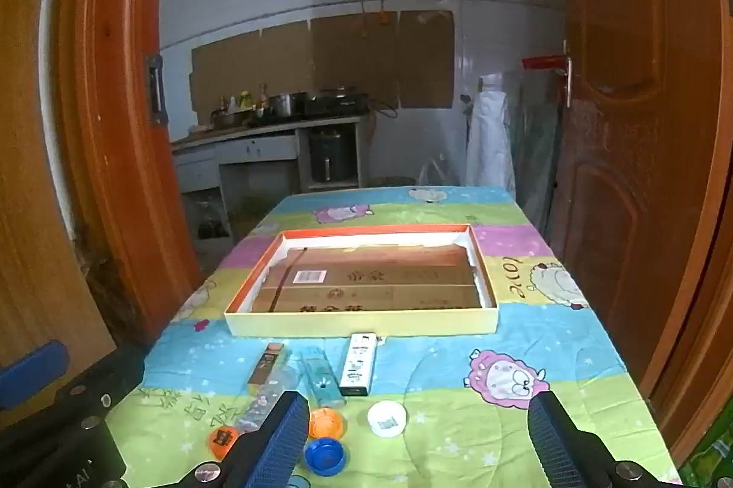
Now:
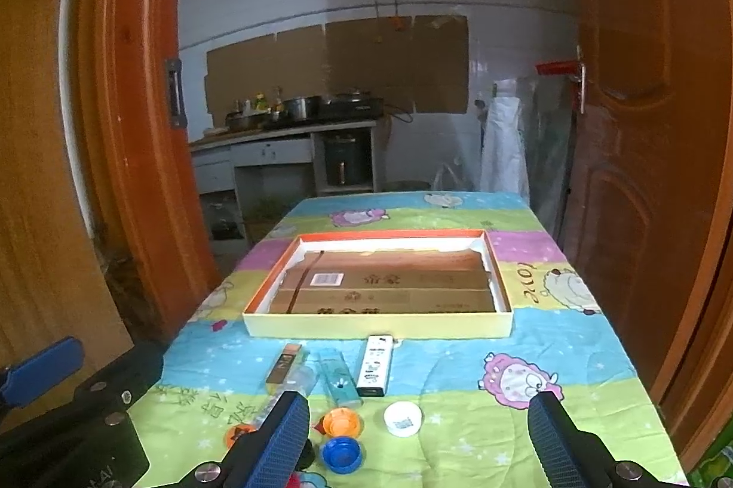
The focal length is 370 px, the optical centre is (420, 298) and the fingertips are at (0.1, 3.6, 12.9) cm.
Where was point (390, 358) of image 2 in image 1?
[373, 356]
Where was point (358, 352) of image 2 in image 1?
[341, 350]
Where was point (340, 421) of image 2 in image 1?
[323, 422]
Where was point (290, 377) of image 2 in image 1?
[272, 377]
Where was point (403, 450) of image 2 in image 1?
[388, 451]
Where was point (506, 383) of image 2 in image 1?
[493, 381]
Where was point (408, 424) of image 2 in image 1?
[392, 424]
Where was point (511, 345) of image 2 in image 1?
[497, 341]
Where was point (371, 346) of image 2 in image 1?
[355, 345]
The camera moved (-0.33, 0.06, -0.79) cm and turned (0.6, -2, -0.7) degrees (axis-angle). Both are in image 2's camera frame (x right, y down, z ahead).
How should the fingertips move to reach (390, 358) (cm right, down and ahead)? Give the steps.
Match in image 1: (373, 356)
Lens distortion: small
Corrected for the turn = (373, 356) rotated by (-0.6, 2, 0.7) degrees = (385, 359)
Parallax in x = 385 - 390 = -5 px, too small to triangulate
Estimated depth ≈ 35.8 cm
Right of the camera = (x - centre x) · depth / focal length = (390 - 420) · 35.8 / 370 = -2.9 cm
Down from the camera = (y - centre y) · depth / focal length = (358 - 298) · 35.8 / 370 = 5.8 cm
From the fingertips = (right, down, depth) - fingertips = (-2.9, 5.8, 35.8) - (0.1, 3.6, 12.9) = (-3.0, 2.2, 22.9) cm
Between the fingers? no
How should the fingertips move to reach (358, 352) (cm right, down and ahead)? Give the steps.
Match in image 1: (341, 350)
Lens distortion: small
Corrected for the turn = (341, 350) rotated by (-0.6, 2, 0.7) degrees = (354, 353)
Parallax in x = 354 - 358 = -4 px, too small to triangulate
Estimated depth ≈ 37.9 cm
Right of the camera ≈ -6.5 cm
Down from the camera ≈ 5.6 cm
From the fingertips = (right, down, depth) - fingertips = (-6.5, 5.6, 37.9) - (0.1, 3.6, 12.9) = (-6.6, 2.0, 25.0) cm
Between the fingers? no
